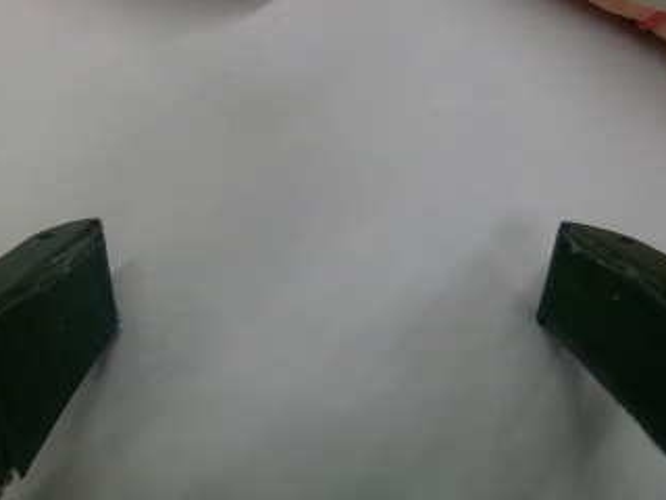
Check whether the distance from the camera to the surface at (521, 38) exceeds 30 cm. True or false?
false
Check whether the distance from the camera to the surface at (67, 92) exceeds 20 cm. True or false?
false
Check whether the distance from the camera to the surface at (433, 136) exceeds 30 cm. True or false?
false
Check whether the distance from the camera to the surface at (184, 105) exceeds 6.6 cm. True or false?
true
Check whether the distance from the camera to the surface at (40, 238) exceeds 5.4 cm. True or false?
true
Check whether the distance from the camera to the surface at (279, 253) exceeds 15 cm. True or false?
false
